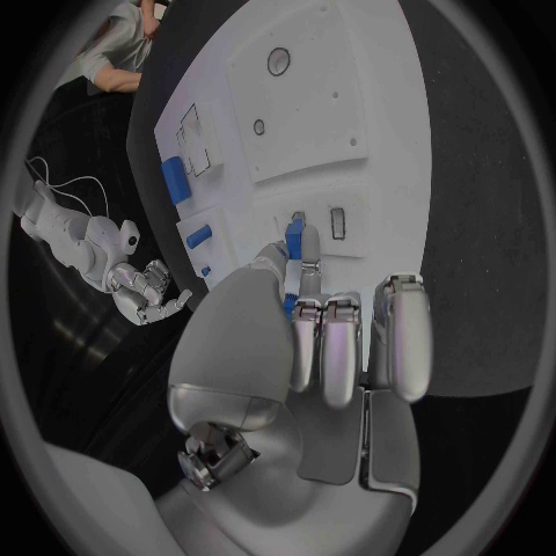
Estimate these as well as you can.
(1) What depth would a depth sensor at the camera report for point <367, 272>, in centimetres?
Solution: 13.4
(2) What distance is point <235, 234> from the camera at, in centimetres?
Solution: 20.8
(3) Does point <335, 255> or point <255, 209> sit farther from the camera?
Solution: point <255, 209>
(4) Can you tell how far point <269, 207> is from the camera, in centimetres?
Solution: 15.2
(5) Check which of point <268, 239> and point <196, 205> is farther from the camera.
Solution: point <196, 205>
